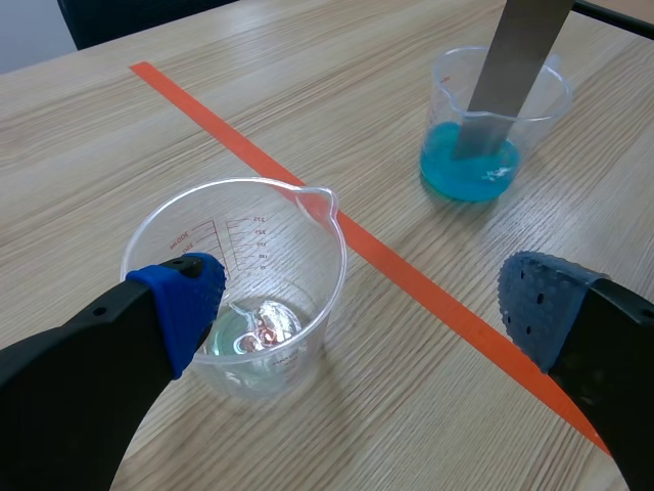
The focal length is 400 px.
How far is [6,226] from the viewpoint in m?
0.280

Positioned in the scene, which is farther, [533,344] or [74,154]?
[74,154]

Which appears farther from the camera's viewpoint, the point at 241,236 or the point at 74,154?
the point at 74,154

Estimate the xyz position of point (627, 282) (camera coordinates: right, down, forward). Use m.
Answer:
(0.209, 0.021, 0.279)

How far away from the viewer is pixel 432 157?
30.3cm

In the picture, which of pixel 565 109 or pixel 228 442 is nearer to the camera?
pixel 228 442

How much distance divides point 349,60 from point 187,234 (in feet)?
1.087

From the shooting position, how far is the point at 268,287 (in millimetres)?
249

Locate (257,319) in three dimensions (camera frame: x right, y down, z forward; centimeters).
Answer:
(-4.5, 4.0, 24.2)

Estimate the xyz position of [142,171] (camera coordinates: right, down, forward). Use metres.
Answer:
(-0.152, -0.066, 0.321)

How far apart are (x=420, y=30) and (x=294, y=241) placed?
41.6 cm

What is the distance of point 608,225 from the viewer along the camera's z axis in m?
0.311

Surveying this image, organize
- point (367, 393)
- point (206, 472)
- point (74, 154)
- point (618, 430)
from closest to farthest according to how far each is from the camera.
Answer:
1. point (618, 430)
2. point (206, 472)
3. point (367, 393)
4. point (74, 154)

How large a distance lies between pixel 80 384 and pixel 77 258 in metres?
0.236

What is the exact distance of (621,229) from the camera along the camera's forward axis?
1.014ft

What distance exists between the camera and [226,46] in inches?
17.71

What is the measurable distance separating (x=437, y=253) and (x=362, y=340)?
0.291 ft

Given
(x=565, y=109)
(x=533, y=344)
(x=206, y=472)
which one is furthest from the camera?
(x=565, y=109)

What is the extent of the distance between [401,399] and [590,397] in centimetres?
14.5

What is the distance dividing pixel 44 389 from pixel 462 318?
231mm

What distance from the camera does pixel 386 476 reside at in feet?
0.649

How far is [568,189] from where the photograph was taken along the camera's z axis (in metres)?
0.333

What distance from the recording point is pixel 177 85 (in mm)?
397
